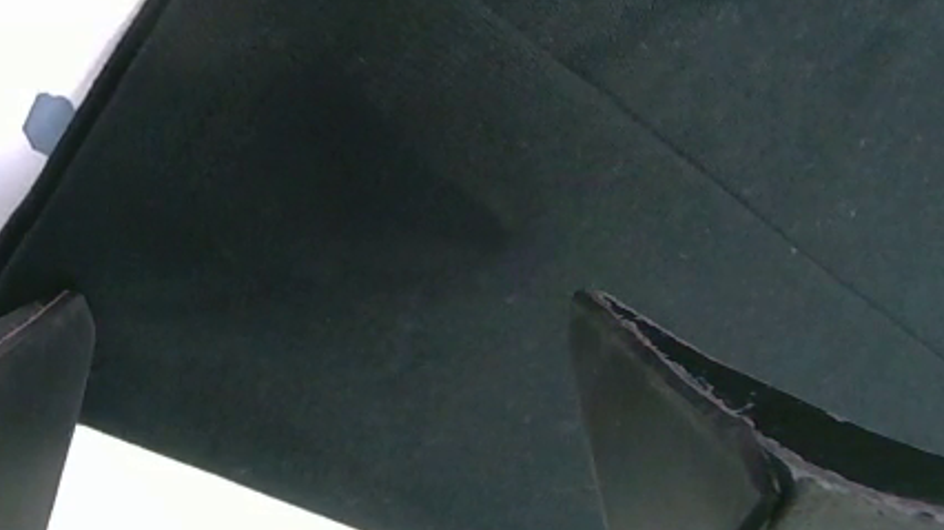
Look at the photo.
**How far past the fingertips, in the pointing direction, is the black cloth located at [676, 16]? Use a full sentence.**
The axial distance from the jaws to the black cloth located at [676, 16] is 4.4 centimetres.

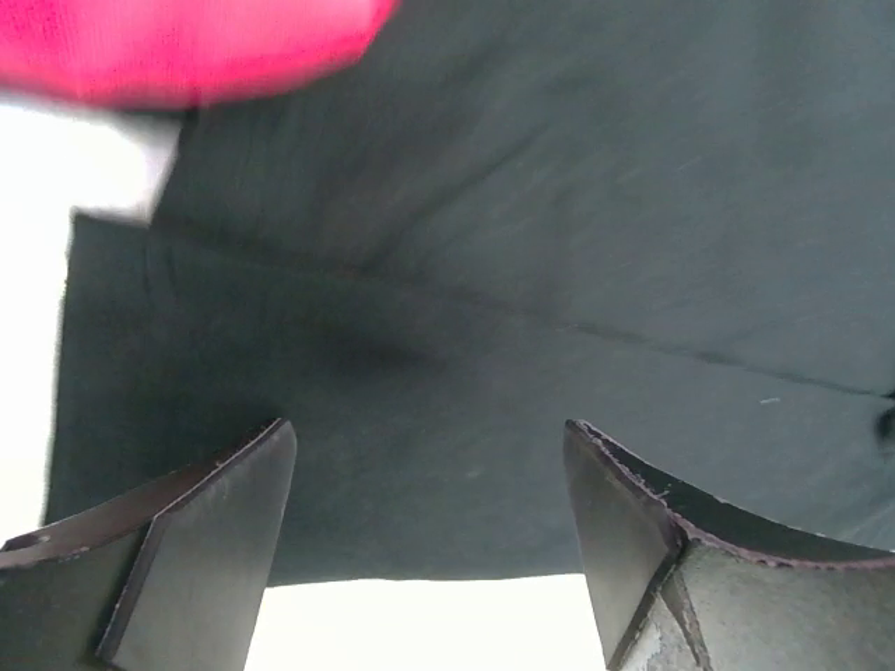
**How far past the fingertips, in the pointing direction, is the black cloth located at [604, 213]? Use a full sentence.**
The axial distance from the jaws to the black cloth located at [604, 213] is 6.1 centimetres.

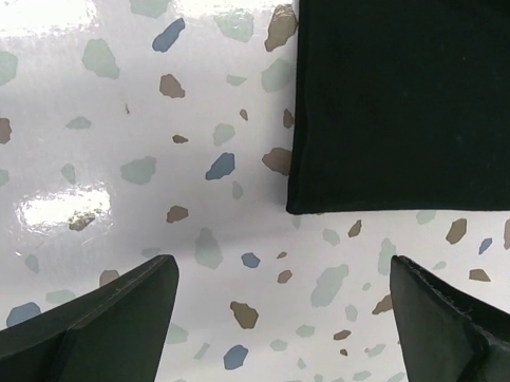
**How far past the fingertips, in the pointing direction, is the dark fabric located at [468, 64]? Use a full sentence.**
The axial distance from the jaws to the dark fabric located at [468, 64] is 9.4 centimetres.

